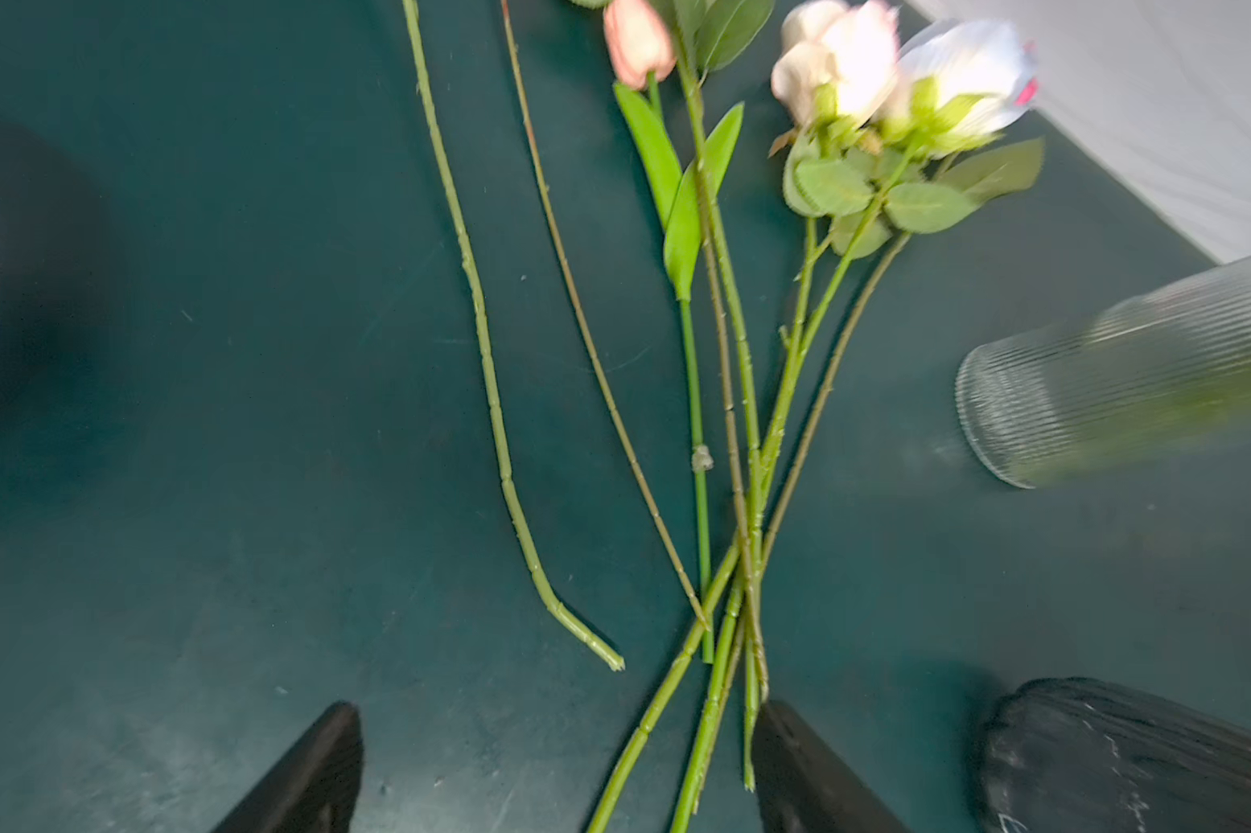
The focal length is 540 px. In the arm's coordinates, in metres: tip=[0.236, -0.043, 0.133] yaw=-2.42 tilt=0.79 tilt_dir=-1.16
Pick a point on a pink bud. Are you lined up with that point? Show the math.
Pink bud: at (639, 44)
Spot straight below the gripper: (458, 662)
Error right in the image ≈ 0.075 m
Error up in the image ≈ 0.279 m
Image right, in the arm's axes = (cos(yaw), sin(yaw)) = (cos(-2.42), sin(-2.42)) = (-0.751, -0.661)
Image up, in the arm's axes = (-sin(yaw), cos(yaw)) = (0.661, -0.751)
Move = error right * image right + error up * image up = 0.075 * (-0.751, -0.661) + 0.279 * (0.661, -0.751) = (0.128, -0.259) m
Target = tip + move = (0.236, -0.043) + (0.128, -0.259) = (0.364, -0.302) m
Length of the move = sqrt(0.128^2 + (-0.259)^2) = 0.289 m
Lined up (within 0.02 m)? 0.289 >= 0.02, so no
